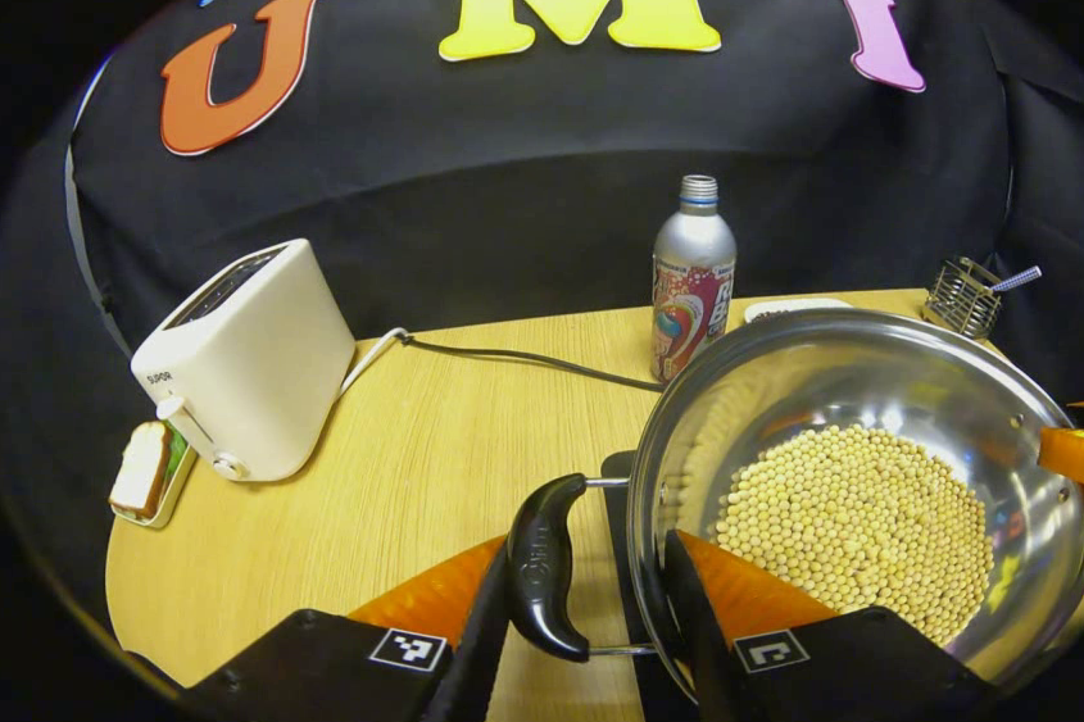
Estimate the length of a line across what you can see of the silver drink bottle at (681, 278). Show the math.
Real size ≈ 6.1 cm
Edge pixels: (653, 278), (733, 280)
Size in the image = √((733 − 653)² + (280 − 278)²) = 80 px
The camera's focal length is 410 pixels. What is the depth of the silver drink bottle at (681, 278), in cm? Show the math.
Distance = focal length × real size ÷ size in the image = 410 × 6.1 ÷ 80 = 31.3 cm
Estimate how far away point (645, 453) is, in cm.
14.5
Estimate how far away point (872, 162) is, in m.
0.44
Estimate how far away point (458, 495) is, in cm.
27.0
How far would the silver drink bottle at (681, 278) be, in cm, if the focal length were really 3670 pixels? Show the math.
Distance = focal length × real size ÷ size in the image = 3670 × 6.1 ÷ 80 = 279.8 cm
